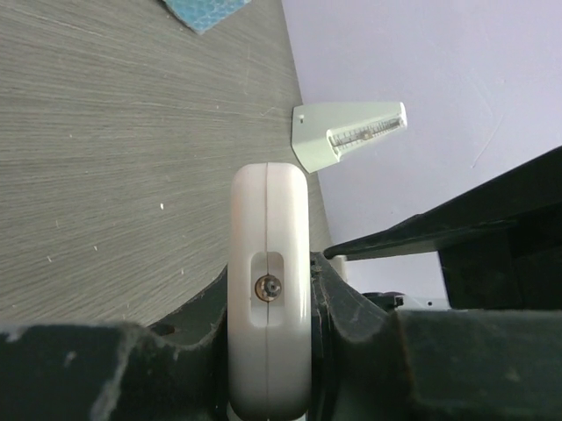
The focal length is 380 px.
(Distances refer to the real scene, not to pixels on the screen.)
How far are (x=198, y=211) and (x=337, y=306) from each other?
1.027 feet

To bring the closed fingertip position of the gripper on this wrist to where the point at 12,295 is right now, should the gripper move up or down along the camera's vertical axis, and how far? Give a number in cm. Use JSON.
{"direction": "down", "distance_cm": 2.8}

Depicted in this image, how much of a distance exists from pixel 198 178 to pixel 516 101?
63.7 centimetres

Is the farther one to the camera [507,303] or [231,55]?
[231,55]

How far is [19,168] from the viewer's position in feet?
0.74

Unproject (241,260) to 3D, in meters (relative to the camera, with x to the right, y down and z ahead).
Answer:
(-0.008, 0.010, 0.079)

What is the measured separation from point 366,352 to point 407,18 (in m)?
0.83

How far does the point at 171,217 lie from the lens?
13.54 inches

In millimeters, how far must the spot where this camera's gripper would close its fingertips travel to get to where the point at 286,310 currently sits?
72

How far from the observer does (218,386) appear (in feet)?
0.23

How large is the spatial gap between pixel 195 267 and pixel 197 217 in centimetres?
4.9

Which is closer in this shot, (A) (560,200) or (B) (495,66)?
(A) (560,200)

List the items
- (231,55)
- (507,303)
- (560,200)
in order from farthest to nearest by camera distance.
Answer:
(231,55) > (507,303) > (560,200)

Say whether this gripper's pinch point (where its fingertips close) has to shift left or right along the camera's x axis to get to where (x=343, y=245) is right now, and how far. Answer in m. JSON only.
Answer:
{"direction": "right", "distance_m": 0.033}

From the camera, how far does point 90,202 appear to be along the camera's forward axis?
0.871ft

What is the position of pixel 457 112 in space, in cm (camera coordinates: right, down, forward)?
(35.0, -19.3, 73.7)

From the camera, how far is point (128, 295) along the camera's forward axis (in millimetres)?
283

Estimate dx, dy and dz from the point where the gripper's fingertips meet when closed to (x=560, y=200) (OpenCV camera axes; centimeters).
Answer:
(11.4, -2.3, 0.1)

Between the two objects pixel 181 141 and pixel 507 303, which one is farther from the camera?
pixel 181 141

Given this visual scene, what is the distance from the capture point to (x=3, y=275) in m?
0.21

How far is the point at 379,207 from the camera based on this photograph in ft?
2.69

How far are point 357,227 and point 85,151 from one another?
658 millimetres

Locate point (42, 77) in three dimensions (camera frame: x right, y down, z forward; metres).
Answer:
(-0.155, -0.087, 0.248)

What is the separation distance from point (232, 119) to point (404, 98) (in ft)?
1.42

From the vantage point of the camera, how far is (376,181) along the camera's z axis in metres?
0.81

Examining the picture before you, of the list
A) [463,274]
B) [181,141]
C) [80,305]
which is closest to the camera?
[463,274]

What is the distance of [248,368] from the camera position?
0.08 meters
